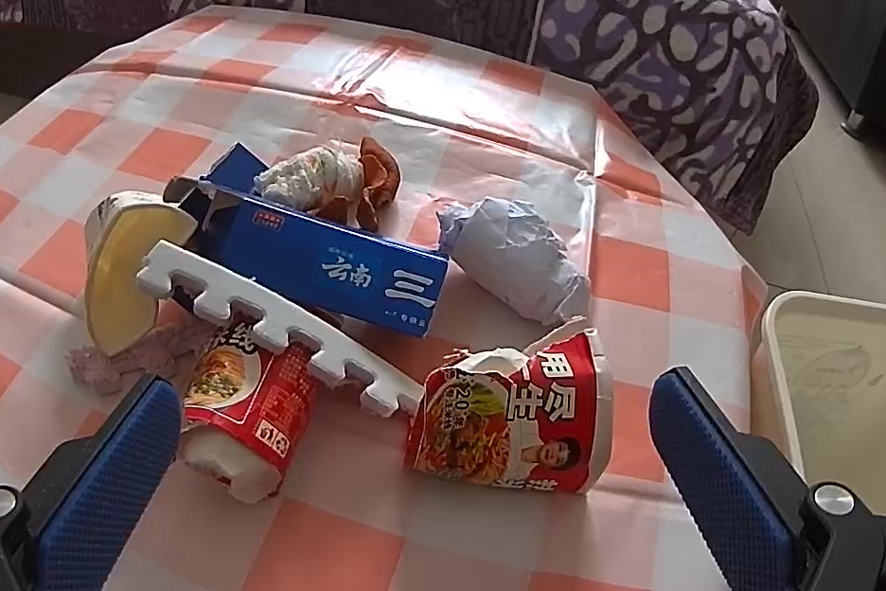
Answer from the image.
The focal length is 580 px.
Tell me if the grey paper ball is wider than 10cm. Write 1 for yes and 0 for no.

0

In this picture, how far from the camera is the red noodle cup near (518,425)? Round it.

~22cm.

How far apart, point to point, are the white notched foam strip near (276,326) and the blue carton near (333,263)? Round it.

~4cm.

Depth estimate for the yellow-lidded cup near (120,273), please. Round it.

~25cm.

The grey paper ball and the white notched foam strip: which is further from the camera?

The grey paper ball.

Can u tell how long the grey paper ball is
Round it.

~9cm.

